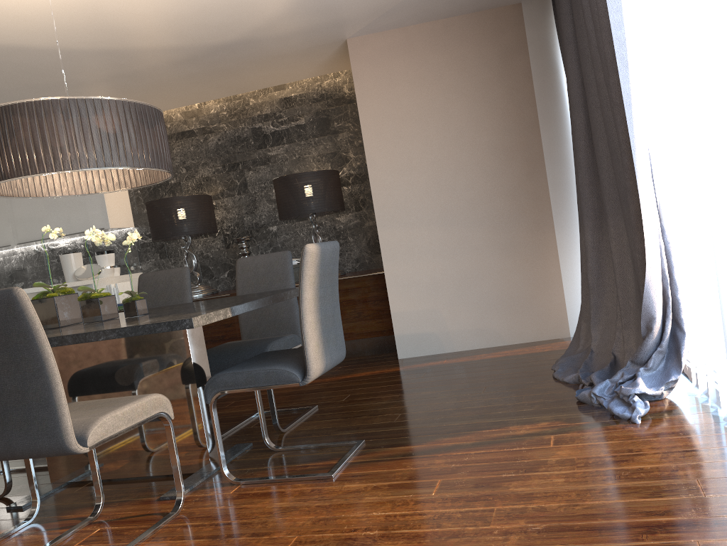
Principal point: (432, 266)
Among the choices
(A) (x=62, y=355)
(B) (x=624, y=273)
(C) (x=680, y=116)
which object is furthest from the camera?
(B) (x=624, y=273)

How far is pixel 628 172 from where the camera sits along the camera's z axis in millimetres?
2851

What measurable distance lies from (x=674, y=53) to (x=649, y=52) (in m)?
0.48

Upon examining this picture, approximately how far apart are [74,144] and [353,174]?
3385 mm

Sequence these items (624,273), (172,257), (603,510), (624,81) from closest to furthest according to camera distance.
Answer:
(603,510), (624,81), (624,273), (172,257)

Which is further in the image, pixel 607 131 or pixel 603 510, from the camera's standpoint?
pixel 607 131

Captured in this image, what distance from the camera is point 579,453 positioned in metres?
2.42

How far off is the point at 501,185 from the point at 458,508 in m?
2.99

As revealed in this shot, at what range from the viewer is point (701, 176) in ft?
7.85

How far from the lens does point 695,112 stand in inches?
93.6

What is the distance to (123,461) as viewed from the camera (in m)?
2.94

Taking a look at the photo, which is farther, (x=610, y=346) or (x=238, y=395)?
(x=238, y=395)

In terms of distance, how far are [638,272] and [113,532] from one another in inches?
96.6

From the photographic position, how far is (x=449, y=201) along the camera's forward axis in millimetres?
4765

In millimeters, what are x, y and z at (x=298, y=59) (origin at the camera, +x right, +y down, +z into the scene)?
(-1088, -1690, 5095)

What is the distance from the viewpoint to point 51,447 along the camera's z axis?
6.56ft

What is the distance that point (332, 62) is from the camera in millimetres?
5336

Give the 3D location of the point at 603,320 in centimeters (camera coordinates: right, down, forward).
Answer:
(100, 31, 362)

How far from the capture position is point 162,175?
10.2 feet

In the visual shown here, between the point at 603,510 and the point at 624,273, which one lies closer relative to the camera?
the point at 603,510

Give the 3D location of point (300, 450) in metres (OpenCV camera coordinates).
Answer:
(-0.63, 0.88, 3.00)

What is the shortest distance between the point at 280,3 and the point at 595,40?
2.01 metres

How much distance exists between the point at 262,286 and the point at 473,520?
2203mm
